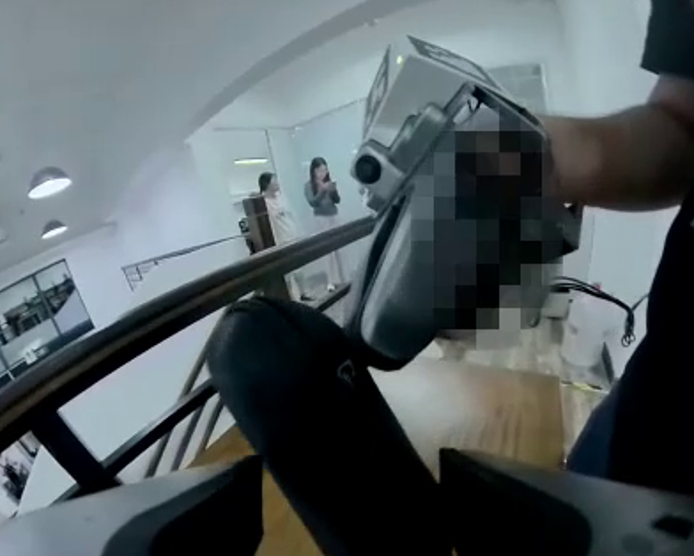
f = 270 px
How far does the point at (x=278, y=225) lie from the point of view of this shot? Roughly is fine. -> 291 cm
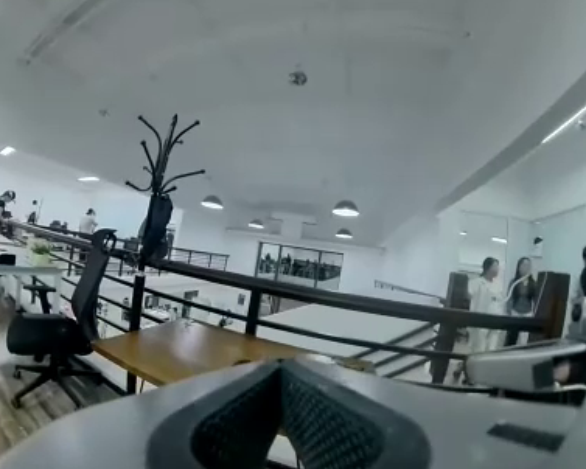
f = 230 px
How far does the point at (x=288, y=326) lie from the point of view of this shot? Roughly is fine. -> 121 cm
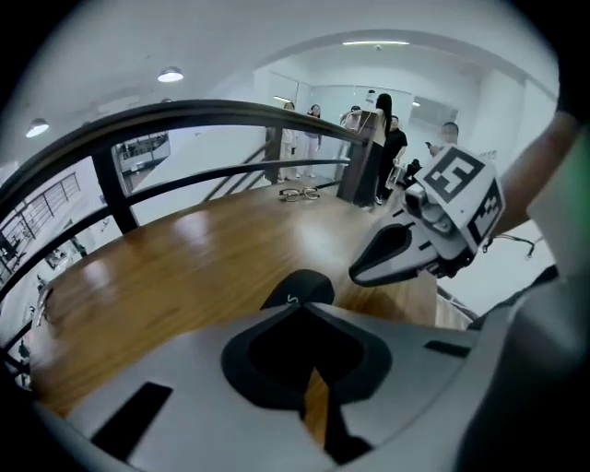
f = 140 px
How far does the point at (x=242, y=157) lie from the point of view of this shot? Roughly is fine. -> 185 cm
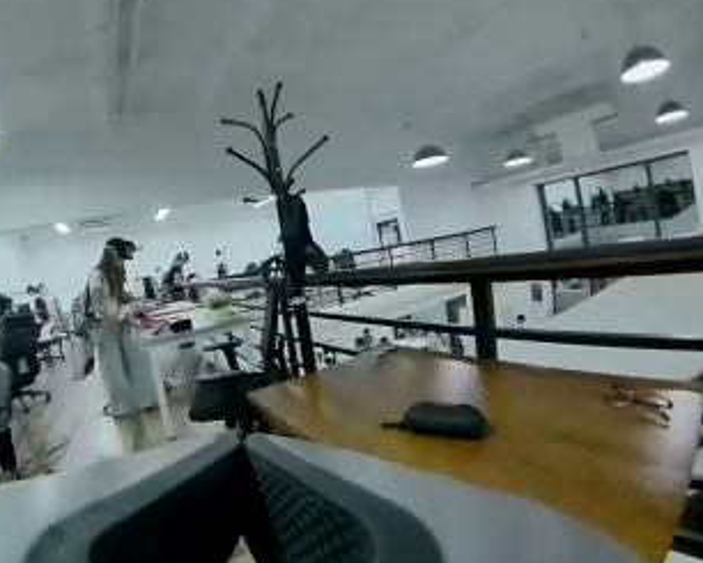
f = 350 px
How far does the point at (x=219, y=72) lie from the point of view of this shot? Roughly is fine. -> 355 cm
